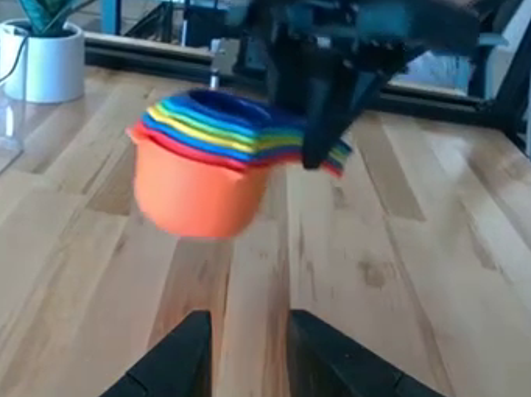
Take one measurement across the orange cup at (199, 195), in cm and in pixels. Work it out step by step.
True span ~ 7.5 cm
Endpoints: (136, 176), (255, 212)
Span in the image = sqrt((255 - 136)**2 + (212 - 176)**2) = 124 px
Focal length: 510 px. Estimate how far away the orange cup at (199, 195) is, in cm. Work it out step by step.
Distance from the camera = focal length * true span / span in the image = 510 * 7.5 / 124 = 30.8 cm
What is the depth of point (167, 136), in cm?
27.9
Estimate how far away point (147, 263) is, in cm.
36.7
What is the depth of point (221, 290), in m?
0.354
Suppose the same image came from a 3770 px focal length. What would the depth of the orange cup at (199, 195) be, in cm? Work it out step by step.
Distance from the camera = focal length * true span / span in the image = 3770 * 7.5 / 124 = 228.0 cm
